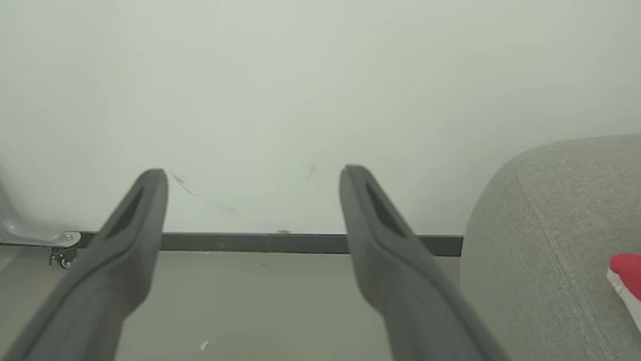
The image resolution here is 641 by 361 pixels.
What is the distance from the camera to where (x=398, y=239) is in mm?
90

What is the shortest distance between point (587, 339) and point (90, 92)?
0.75m

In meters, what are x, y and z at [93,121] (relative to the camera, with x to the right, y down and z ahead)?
(-0.419, -0.109, 0.754)

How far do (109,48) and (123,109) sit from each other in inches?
4.29

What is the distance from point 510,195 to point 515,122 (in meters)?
0.27

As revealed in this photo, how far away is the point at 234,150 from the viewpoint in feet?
2.50

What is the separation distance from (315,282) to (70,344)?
0.76 meters

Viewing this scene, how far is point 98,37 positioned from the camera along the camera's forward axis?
2.195 feet

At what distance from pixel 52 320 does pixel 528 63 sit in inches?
26.84

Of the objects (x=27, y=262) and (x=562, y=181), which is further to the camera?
(x=27, y=262)

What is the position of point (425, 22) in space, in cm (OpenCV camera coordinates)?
(13.7, -21.1, 62.2)

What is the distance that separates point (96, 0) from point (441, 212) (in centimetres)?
66.1

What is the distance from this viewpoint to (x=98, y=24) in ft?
2.15

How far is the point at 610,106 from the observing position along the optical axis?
0.66 m

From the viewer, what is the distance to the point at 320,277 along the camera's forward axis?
32.08 inches

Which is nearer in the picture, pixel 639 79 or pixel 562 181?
pixel 562 181

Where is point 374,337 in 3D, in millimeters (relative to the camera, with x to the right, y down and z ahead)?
(77, 236, 700)

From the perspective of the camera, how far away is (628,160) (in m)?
0.42

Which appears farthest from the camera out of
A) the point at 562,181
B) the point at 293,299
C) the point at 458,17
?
the point at 293,299

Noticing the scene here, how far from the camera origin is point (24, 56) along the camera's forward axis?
69.5 centimetres

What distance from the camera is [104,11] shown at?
646 millimetres

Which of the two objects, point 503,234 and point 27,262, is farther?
point 27,262

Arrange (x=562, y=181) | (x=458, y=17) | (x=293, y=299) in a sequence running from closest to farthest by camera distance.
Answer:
(x=562, y=181) → (x=458, y=17) → (x=293, y=299)
